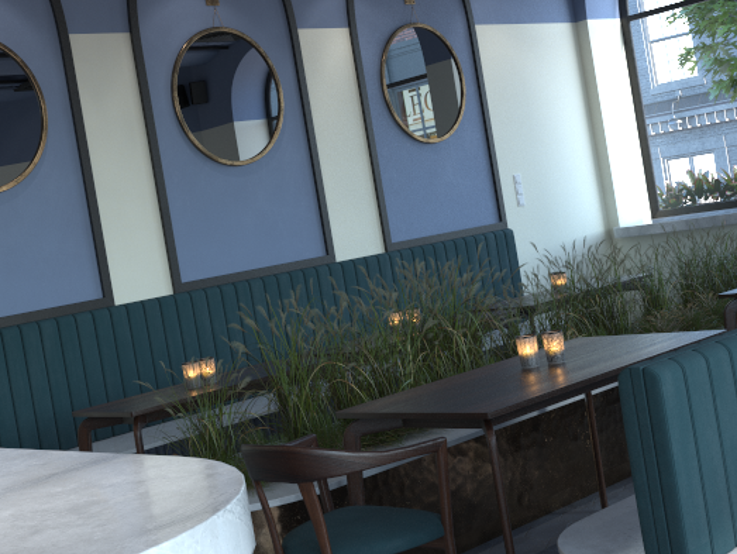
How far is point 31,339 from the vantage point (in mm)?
6447

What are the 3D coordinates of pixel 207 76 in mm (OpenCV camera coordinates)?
(-971, -1209, 7489)

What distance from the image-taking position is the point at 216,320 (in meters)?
7.30

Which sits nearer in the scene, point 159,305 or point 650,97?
point 159,305

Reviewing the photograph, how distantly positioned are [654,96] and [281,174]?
3.92 meters

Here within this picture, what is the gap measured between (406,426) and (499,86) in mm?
5537

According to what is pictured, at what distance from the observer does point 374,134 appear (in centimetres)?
843

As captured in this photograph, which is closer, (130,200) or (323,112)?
(130,200)

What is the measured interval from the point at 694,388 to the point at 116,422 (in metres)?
3.20

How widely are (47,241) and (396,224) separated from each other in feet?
8.88

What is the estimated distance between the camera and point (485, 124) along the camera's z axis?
927cm

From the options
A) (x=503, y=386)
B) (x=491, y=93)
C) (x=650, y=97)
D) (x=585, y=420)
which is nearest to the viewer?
(x=503, y=386)

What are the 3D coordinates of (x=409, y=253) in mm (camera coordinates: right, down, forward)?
(274, -163, 8502)

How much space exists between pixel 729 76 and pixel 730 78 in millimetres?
17

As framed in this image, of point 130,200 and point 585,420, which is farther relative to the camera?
point 130,200

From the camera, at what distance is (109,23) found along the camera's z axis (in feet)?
23.1

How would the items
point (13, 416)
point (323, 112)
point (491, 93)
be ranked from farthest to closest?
point (491, 93) > point (323, 112) > point (13, 416)

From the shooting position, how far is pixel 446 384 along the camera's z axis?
461cm

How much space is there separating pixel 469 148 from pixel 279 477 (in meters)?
5.77

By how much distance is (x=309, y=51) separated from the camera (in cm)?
811

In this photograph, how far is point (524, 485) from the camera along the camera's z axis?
539 cm

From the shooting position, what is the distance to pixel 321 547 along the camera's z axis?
368cm

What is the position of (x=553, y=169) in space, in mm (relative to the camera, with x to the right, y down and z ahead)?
(1434, -836, 9822)
